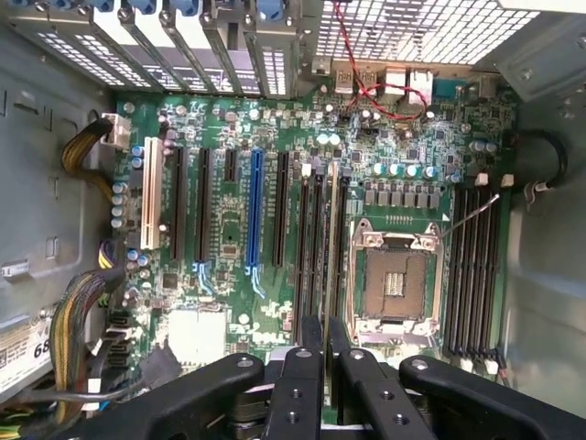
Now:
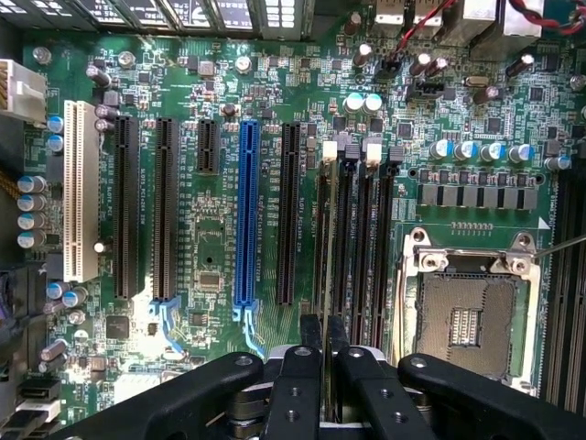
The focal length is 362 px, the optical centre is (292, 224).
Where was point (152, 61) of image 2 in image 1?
[196, 112]
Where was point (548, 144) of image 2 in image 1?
[447, 166]
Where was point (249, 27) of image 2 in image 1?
[258, 90]
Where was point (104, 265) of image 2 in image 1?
[163, 240]
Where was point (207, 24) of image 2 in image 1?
[231, 88]
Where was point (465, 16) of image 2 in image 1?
[386, 92]
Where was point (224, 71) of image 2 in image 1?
[242, 118]
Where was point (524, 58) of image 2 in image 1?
[428, 113]
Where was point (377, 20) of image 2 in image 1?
[336, 90]
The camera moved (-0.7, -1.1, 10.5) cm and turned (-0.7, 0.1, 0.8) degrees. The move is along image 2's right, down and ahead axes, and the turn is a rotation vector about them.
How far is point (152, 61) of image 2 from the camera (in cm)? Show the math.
In image 1: (196, 112)
Lens distortion: small
Corrected for the turn = (196, 112) rotated by (0.7, -0.1, -0.8) degrees = (193, 108)
Parallax in y = 108 - 61 = 47 px
Pixels from centre = 108 - 224 = -116 px
Depth = (focal length × move down - pixels from centre × move ahead) / parallax = (362 × (-1.1) - (-116) × 10.5) / 47 = (-398.2 - (-1218)) / 47 = 819.8 / 47 = 17.4 cm
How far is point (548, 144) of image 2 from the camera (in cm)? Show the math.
In image 1: (447, 166)
Lens distortion: small
Corrected for the turn = (447, 166) rotated by (0.7, -0.1, -0.8) degrees = (446, 159)
Parallax in x = 446 - 548 = -102 px
Pixels from centre = 446 - 292 = 154 px
Depth = (focal length × move right - pixels from centre × move ahead) / parallax = (362 × (-0.7) - 154 × 10.5) / (-102) = (-253.4 - 1617) / (-102) = -1870.4 / (-102) = 18.3 cm
